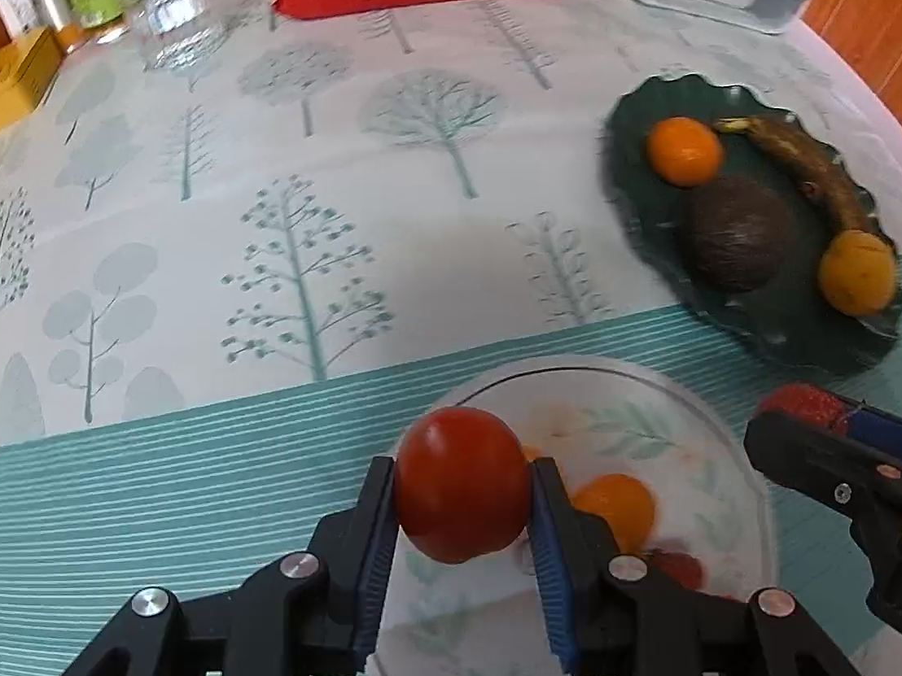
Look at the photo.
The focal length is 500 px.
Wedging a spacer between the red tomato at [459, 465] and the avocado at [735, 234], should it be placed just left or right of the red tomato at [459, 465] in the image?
Right
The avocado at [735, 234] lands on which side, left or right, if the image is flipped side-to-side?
Left
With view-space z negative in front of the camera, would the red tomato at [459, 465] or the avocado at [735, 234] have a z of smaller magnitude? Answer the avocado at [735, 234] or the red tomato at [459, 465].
The red tomato
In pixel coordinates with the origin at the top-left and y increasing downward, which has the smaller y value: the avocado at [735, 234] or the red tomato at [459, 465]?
The avocado
